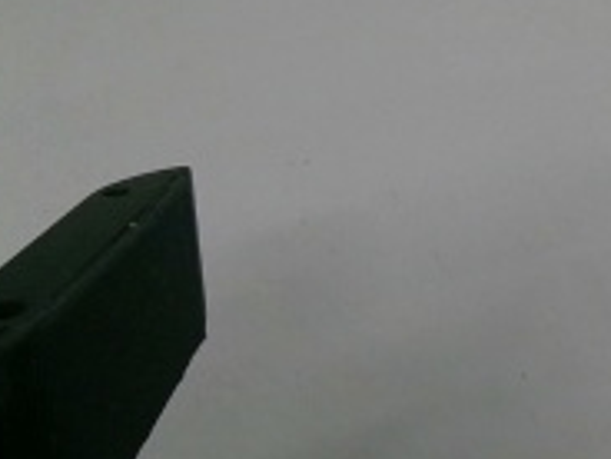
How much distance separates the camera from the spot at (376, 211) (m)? 0.160 m
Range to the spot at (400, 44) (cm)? 18.5 cm
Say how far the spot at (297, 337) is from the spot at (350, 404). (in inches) 0.7 in
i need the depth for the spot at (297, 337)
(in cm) 14.7 cm
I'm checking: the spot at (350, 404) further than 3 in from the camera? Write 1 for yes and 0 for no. 1
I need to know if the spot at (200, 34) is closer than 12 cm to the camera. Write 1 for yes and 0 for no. 0
